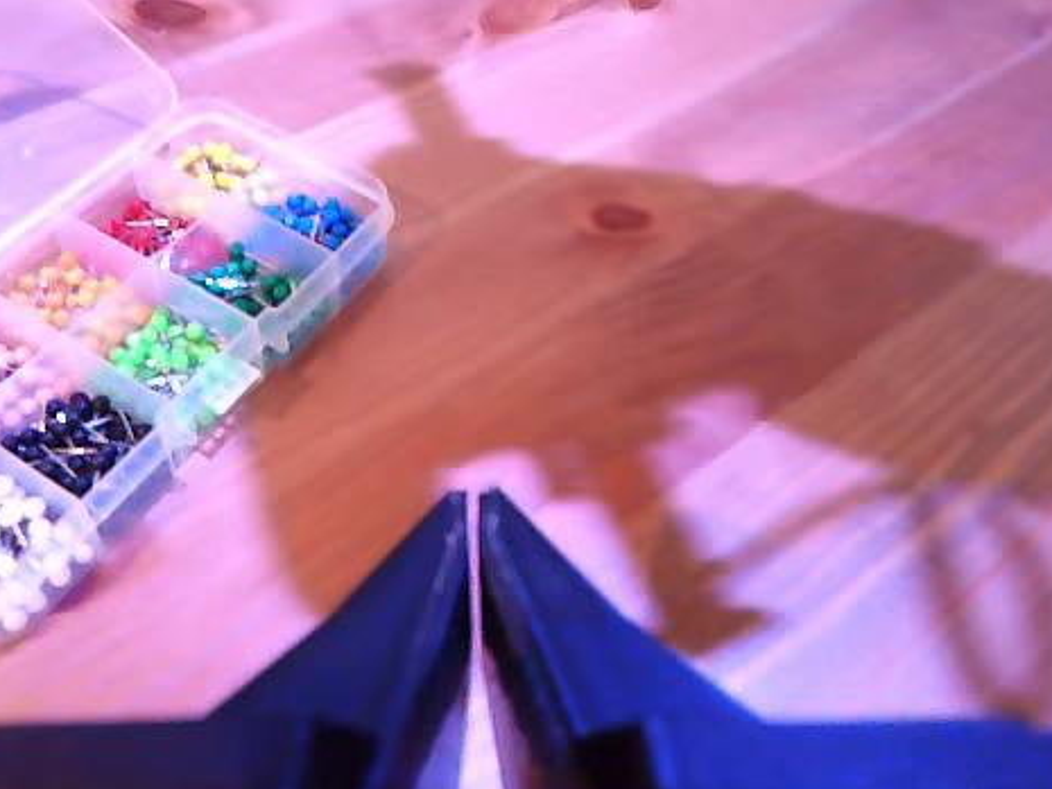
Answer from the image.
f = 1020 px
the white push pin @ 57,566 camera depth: 187mm
